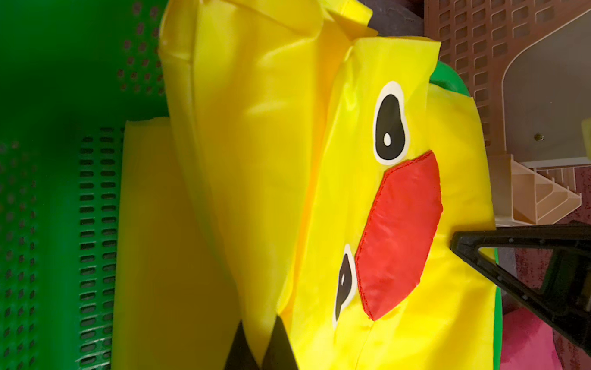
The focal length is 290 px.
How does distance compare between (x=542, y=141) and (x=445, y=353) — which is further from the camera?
(x=542, y=141)

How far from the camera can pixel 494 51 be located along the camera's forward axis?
38.4 cm

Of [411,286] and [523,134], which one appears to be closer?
[411,286]

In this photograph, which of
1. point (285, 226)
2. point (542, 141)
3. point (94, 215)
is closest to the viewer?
point (285, 226)

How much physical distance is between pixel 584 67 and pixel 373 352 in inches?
13.82

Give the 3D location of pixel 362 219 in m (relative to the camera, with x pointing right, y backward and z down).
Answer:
(0.042, -0.196, 0.020)

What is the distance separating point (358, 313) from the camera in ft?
0.662

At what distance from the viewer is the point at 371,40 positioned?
0.148 meters

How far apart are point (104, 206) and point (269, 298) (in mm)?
136

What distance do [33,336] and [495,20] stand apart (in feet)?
1.729

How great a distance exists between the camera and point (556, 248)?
218mm

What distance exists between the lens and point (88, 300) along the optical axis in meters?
0.158

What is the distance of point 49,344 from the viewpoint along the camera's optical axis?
0.141m

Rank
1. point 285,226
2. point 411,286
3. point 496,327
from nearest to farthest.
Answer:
point 285,226
point 411,286
point 496,327

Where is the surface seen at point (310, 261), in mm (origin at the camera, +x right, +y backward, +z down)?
(5, -114, 27)

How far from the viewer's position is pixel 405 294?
222 mm

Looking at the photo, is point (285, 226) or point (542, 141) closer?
point (285, 226)

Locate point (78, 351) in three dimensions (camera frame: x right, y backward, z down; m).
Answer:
(-0.122, -0.154, 0.087)

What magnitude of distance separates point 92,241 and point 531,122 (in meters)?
0.455

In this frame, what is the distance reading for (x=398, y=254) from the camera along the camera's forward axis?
21.5 cm

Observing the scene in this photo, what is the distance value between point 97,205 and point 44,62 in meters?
0.083

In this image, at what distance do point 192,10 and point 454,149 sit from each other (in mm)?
234

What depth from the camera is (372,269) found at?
0.205 m
